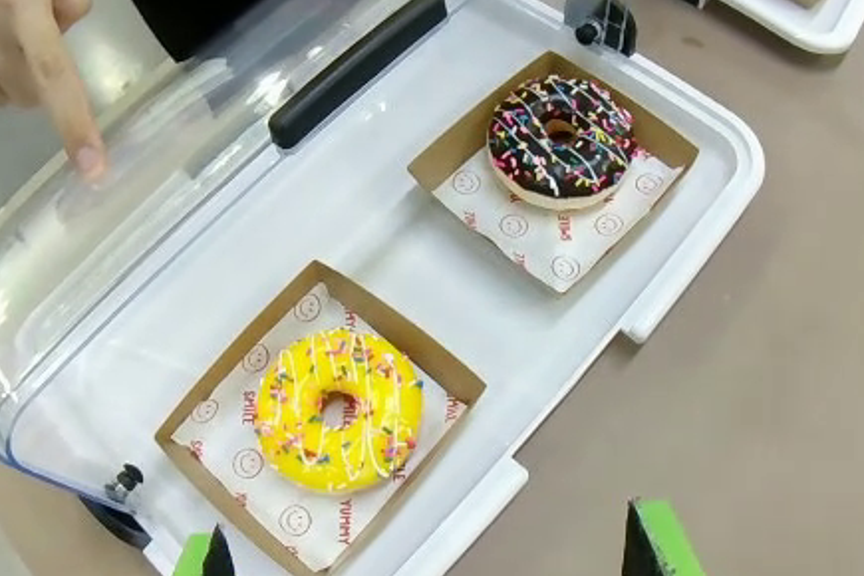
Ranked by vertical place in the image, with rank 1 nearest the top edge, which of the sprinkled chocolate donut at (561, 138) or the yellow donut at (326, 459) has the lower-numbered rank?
the sprinkled chocolate donut
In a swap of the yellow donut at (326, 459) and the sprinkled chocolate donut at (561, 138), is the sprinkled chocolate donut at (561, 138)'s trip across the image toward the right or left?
left
